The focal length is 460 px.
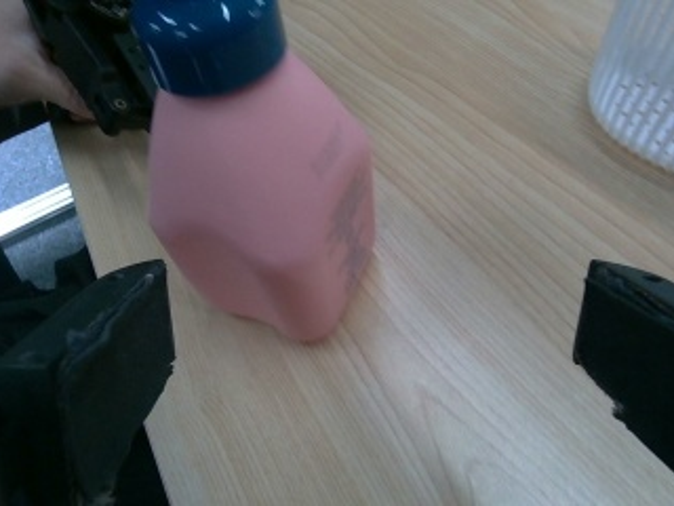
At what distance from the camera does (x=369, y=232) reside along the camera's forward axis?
19.6cm

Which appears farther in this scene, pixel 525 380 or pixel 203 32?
pixel 525 380

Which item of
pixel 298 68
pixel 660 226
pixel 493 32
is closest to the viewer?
pixel 298 68

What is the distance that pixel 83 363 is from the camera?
2.41 inches

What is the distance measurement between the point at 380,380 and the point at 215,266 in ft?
0.259

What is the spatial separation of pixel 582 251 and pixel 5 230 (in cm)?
137.3

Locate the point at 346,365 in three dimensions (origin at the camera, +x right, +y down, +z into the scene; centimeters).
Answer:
(0.4, 4.6, 18.8)

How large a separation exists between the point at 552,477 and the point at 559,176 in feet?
0.476

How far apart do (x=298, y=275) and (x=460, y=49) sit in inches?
9.34

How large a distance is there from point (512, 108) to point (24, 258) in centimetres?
123.7

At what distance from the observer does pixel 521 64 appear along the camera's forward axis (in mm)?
292

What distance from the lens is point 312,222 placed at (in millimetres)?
140

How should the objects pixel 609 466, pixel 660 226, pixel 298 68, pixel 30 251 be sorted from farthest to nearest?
pixel 30 251 > pixel 660 226 > pixel 609 466 > pixel 298 68

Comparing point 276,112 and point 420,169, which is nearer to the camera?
point 276,112

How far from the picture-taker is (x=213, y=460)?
172 millimetres

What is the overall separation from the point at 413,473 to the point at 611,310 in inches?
4.16

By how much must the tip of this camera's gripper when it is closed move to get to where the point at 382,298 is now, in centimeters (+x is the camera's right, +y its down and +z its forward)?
(1.3, 1.4, 9.2)

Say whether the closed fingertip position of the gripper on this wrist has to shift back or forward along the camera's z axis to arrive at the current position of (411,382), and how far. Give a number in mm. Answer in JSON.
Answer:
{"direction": "forward", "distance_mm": 68}

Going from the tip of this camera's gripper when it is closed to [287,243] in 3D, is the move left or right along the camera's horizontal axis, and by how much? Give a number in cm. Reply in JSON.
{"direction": "left", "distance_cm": 2.3}

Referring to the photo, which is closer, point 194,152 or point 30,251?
point 194,152

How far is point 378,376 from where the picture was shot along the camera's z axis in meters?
0.184

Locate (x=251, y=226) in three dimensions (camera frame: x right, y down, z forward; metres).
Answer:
(-0.025, -0.008, 0.135)

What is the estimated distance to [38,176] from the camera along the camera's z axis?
4.342ft

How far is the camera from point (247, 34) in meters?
0.109

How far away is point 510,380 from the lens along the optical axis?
177 mm

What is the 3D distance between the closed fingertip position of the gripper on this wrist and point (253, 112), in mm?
53

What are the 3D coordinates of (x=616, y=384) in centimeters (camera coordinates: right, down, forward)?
(5.2, 2.4, 8.5)
